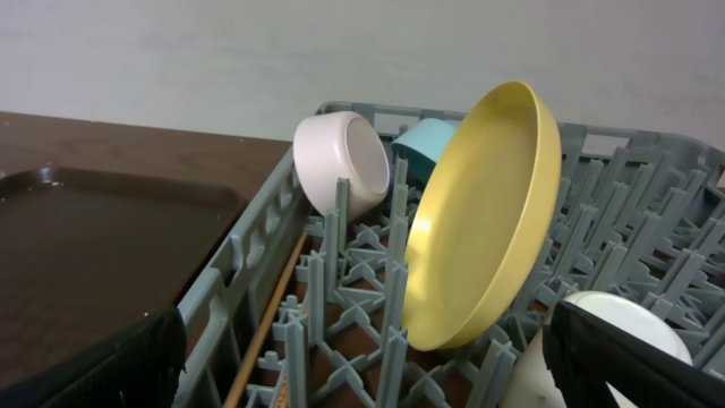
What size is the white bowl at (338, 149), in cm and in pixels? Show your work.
Actual size ≈ 10.4 cm
Edge pixels: (326, 114), (357, 215)
Size in pixels = sqrt((357 - 326)^2 + (215 - 114)^2) = 106 px
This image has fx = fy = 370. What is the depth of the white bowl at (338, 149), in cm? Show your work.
Distance from the camera = focal length * actual size / size in pixels = 370 * 10.4 / 106 = 36.3 cm
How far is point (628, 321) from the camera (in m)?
0.187
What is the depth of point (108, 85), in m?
0.621
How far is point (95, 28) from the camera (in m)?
0.576
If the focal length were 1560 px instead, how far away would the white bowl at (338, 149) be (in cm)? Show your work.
Distance from the camera = focal length * actual size / size in pixels = 1560 * 10.4 / 106 = 153.1 cm
